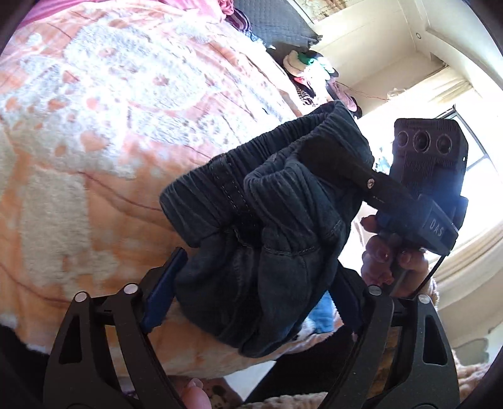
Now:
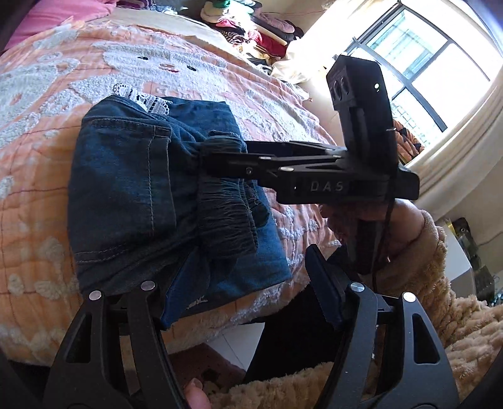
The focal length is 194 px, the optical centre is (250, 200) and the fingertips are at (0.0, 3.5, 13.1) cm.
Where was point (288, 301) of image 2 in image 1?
[308, 347]
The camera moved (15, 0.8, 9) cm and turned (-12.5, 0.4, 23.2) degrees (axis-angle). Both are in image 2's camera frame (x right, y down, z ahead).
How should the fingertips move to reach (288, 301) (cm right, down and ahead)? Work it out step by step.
In image 1: (308, 347)
Lens distortion: too large to triangulate
Depth by eye ≈ 25.1 cm
Right of the camera ≈ 5.5 cm
Down from the camera ≈ 14.6 cm
From the fingertips = (right, down, depth) − fingertips = (5.5, 14.6, 25.1) − (0.0, 3.5, 13.1) = (5.5, 11.1, 12.0) cm
Between the fingers? no
